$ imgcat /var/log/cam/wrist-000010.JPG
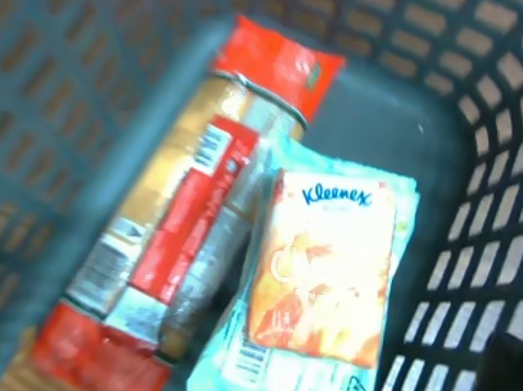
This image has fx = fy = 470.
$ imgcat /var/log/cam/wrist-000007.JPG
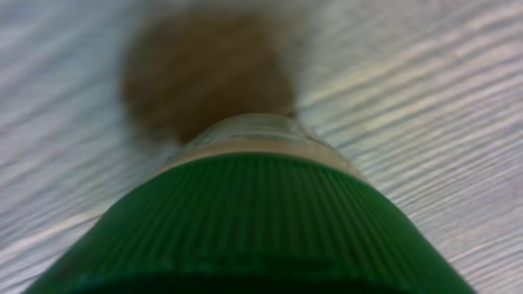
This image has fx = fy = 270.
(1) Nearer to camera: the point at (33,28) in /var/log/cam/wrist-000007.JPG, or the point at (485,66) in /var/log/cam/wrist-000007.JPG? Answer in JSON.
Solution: {"result": "point at (33,28) in /var/log/cam/wrist-000007.JPG"}
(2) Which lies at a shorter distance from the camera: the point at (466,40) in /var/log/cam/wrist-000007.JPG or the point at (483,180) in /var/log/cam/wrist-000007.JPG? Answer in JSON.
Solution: {"result": "point at (466,40) in /var/log/cam/wrist-000007.JPG"}
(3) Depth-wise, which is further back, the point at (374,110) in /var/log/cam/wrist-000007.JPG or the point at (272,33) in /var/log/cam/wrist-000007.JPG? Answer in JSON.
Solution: {"result": "point at (374,110) in /var/log/cam/wrist-000007.JPG"}
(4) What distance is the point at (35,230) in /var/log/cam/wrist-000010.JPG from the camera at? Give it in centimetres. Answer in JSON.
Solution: {"result_cm": 28.2}
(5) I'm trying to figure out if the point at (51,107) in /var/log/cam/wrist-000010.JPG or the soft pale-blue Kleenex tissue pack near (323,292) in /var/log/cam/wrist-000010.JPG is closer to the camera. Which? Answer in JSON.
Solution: {"result": "soft pale-blue Kleenex tissue pack near (323,292) in /var/log/cam/wrist-000010.JPG"}
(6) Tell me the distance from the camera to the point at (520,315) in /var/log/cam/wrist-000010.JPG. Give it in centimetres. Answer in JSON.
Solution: {"result_cm": 20.9}
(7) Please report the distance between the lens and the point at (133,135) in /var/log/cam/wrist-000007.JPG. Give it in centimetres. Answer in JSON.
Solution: {"result_cm": 11.1}
